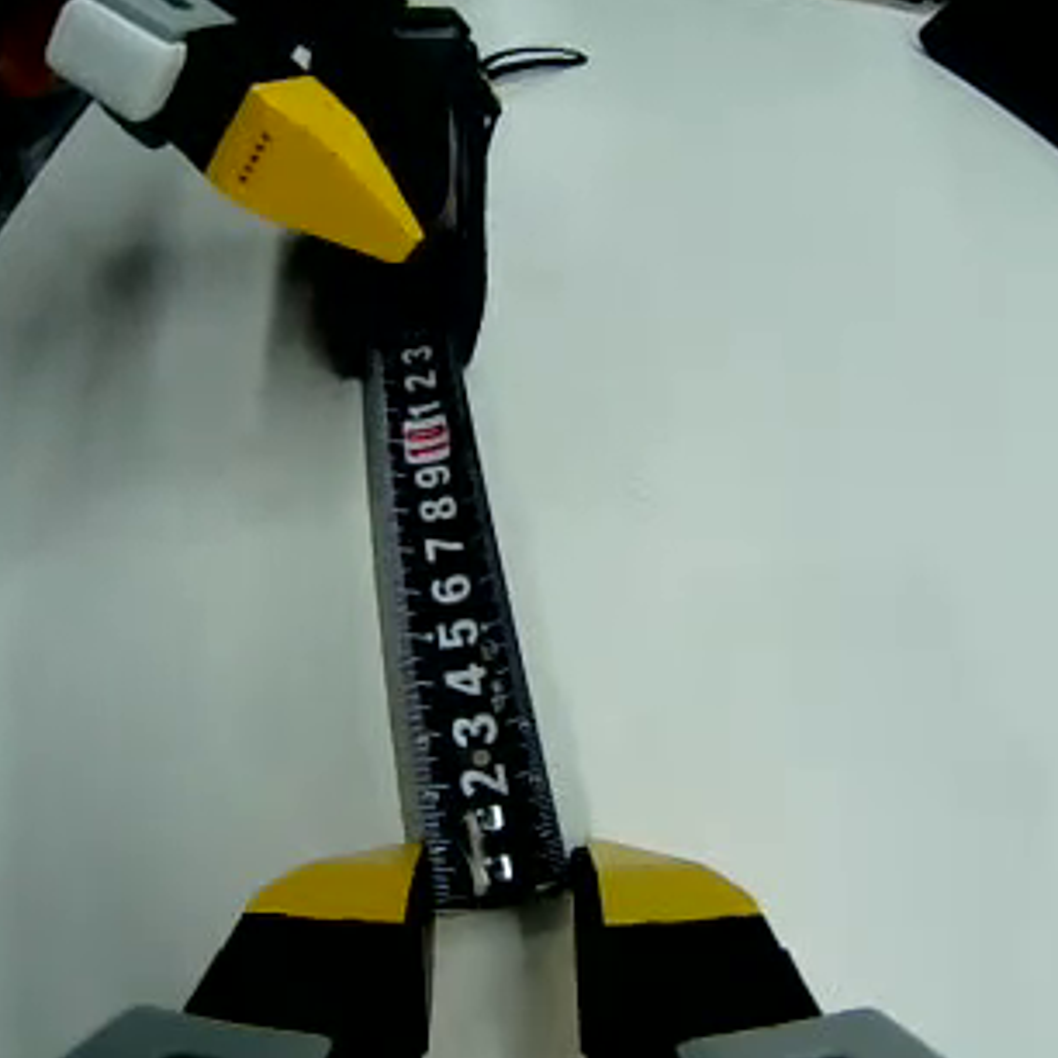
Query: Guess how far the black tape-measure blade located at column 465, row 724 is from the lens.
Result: 12.8 cm.
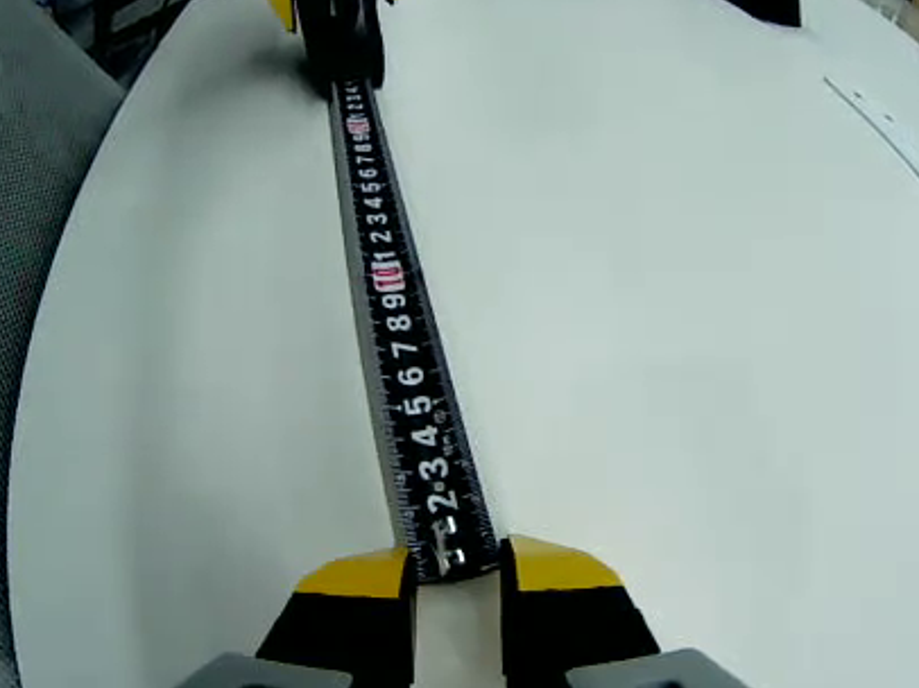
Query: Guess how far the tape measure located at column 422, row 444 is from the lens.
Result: 13.3 cm.
